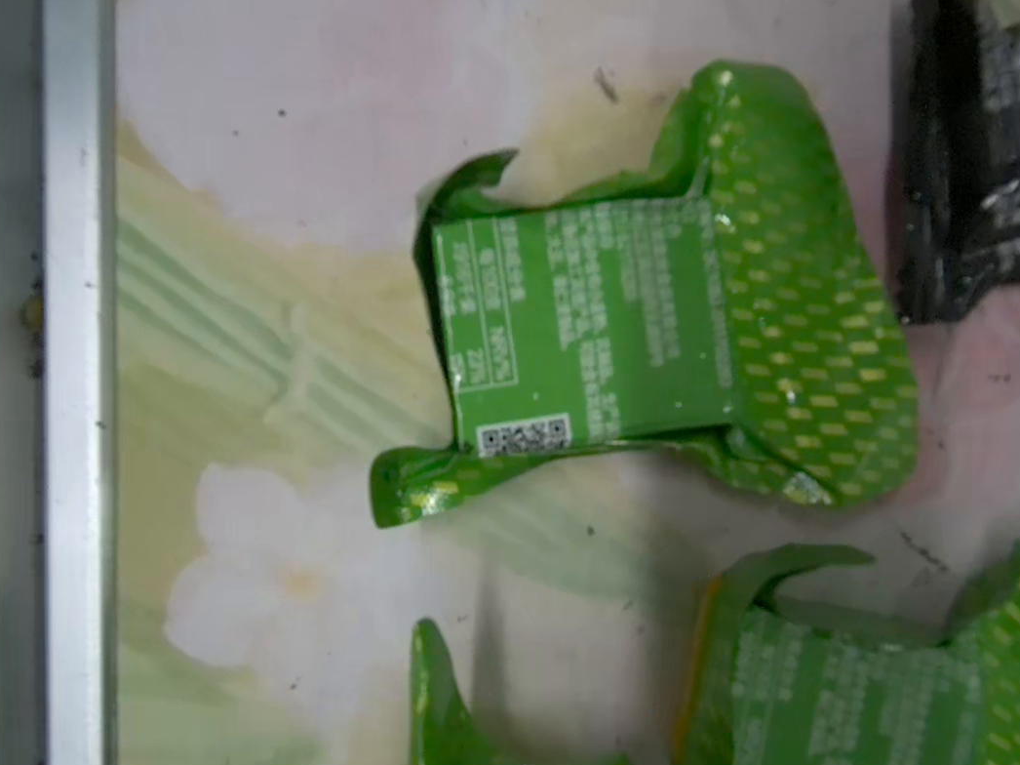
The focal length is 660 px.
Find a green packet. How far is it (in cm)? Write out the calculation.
Pixel: (675, 310)
Opposite edges: (429, 300), (879, 280)
Size in pixels = sqrt((879 - 429)**2 + (300 - 280)**2) = 450 px
True size ~ 6.8 cm
Depth = focal length * true size / size in pixels = 660 * 6.8 / 450 = 10.0 cm
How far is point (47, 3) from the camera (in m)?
0.106
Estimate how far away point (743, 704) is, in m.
0.095
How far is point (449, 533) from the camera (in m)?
0.111
